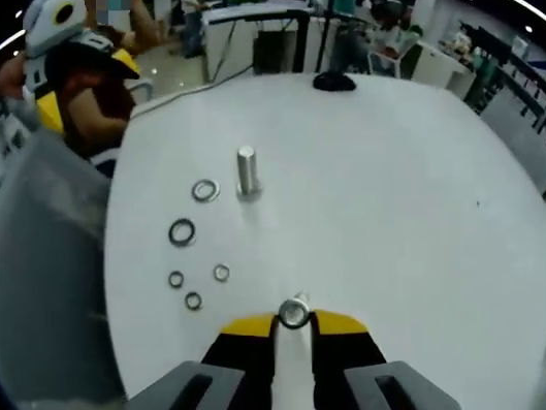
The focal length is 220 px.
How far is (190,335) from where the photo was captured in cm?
17.3

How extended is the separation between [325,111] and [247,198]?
25.1 cm

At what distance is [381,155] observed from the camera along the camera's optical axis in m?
0.321

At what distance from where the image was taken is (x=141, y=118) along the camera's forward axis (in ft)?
1.251

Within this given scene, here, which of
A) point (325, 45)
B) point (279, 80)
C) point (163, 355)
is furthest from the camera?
point (325, 45)

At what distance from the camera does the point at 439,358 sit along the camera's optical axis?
14.5 cm

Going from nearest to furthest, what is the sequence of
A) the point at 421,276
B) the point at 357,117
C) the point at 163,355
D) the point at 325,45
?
1. the point at 163,355
2. the point at 421,276
3. the point at 357,117
4. the point at 325,45

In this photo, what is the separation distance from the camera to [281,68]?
1.916 metres

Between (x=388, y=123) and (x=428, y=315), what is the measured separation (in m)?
0.364

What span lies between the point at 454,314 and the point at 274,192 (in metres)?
0.284

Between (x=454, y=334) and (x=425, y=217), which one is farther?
(x=425, y=217)

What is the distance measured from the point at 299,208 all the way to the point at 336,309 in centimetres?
12.3

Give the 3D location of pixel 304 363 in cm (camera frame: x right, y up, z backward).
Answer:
(2.7, -14.4, -16.1)

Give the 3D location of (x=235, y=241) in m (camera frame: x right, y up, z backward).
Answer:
(-0.040, -0.039, -0.232)

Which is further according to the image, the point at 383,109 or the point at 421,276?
the point at 383,109

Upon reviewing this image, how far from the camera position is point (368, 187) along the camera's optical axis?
0.280 m

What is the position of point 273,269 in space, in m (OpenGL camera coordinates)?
(0.000, -0.065, -0.215)

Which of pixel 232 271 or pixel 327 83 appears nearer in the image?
pixel 232 271

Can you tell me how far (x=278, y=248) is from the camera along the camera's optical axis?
0.228 meters

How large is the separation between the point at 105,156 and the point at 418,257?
76.6cm

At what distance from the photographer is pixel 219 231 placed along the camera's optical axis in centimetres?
23.8

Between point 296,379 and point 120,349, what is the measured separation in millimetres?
187

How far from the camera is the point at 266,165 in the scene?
0.296 m
